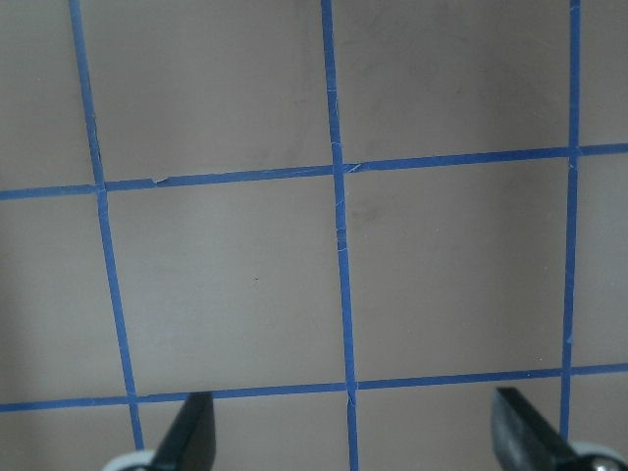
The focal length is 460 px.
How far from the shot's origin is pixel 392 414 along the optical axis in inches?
20.24

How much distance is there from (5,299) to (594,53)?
0.660m

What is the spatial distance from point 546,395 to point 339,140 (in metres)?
0.363

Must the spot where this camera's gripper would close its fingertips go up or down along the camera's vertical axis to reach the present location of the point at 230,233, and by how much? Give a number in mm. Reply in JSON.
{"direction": "up", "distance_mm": 60}

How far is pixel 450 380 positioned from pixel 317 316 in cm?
16.5

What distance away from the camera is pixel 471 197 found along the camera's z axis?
46.9cm

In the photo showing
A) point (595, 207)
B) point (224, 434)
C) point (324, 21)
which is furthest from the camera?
point (224, 434)

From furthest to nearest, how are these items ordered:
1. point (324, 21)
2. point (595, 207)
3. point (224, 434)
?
point (224, 434) → point (595, 207) → point (324, 21)

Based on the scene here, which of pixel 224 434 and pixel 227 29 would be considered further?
pixel 224 434

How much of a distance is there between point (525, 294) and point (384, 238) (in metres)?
0.164

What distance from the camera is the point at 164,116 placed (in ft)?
1.503

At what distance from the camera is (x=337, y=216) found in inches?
18.68

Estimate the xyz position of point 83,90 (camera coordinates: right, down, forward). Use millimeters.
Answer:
(-232, -145, 454)

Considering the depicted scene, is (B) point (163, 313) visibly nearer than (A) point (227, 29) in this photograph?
No

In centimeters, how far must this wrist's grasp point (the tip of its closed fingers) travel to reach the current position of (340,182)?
32.8

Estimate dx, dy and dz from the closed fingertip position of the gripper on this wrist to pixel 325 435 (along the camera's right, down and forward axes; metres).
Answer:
(-0.001, 0.170, 0.359)

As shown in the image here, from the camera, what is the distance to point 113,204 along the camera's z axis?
0.475 m

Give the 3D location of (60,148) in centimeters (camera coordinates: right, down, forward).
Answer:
(-26.1, -8.9, 46.5)

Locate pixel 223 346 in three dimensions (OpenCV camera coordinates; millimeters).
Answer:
(-102, 122, 502)

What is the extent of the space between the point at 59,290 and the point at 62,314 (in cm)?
2.7

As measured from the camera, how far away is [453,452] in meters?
0.522

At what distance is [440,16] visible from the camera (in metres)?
0.439

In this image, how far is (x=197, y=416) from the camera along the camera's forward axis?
129 mm

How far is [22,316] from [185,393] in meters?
0.198

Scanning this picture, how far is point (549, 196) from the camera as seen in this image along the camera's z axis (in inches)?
18.43

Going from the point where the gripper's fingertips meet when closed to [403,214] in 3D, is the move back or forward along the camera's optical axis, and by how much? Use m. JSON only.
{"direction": "forward", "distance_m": 0.313}

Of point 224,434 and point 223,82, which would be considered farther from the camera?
point 224,434
